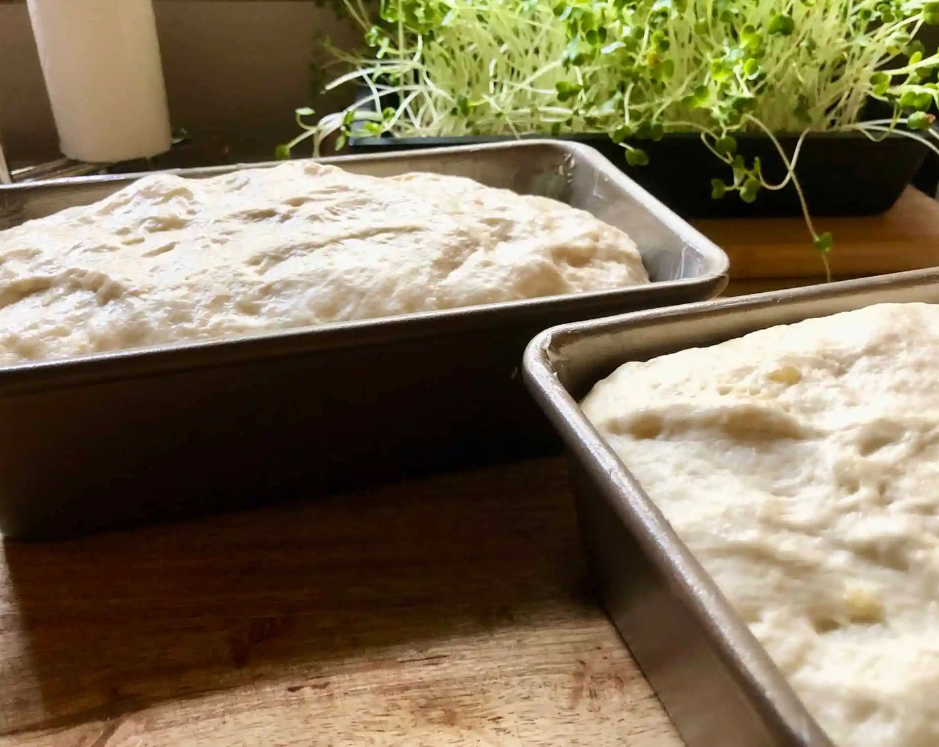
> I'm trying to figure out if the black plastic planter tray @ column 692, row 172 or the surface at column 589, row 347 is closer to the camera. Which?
the surface at column 589, row 347
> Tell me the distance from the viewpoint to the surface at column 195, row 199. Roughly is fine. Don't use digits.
fifty centimetres
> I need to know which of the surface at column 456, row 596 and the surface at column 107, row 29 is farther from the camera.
the surface at column 107, row 29
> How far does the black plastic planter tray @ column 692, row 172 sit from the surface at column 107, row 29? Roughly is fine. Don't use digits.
twenty-seven centimetres
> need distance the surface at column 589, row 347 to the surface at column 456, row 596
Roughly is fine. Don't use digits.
nine centimetres
